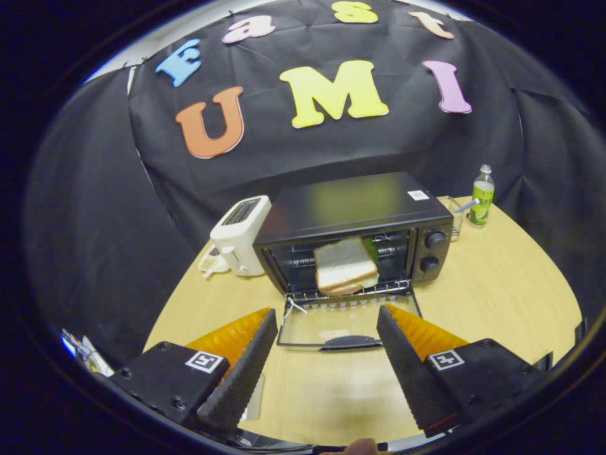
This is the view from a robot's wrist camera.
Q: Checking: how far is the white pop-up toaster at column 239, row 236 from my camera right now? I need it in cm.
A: 45.0 centimeters.
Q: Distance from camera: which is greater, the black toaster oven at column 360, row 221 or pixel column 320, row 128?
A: Pixel column 320, row 128.
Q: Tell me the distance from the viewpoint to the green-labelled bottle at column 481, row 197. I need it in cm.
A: 39.1 centimeters.
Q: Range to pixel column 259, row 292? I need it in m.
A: 0.475 meters.
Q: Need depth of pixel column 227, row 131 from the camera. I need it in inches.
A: 26.8 inches.
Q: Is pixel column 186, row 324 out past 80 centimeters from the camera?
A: No.
